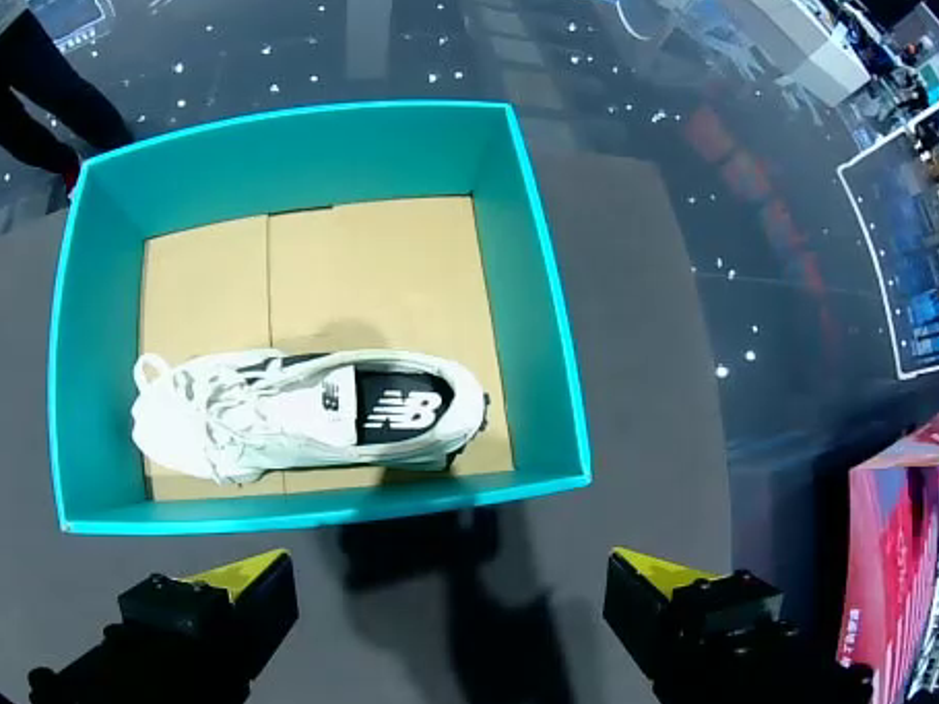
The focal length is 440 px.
Not the length, the width: how wide is the shoe near (228, 416)?
a. 315 mm
b. 154 mm
c. 641 mm
d. 76 mm
Answer: d
How far is the shoe near (228, 416) away from the black insole near (403, 405)?
a. 134 mm
b. 363 mm
c. 221 mm
Answer: a
Depth of the shoe near (228, 416) from the viewer?
a. 287 mm
b. 77 mm
c. 185 mm
d. 119 mm
Answer: a
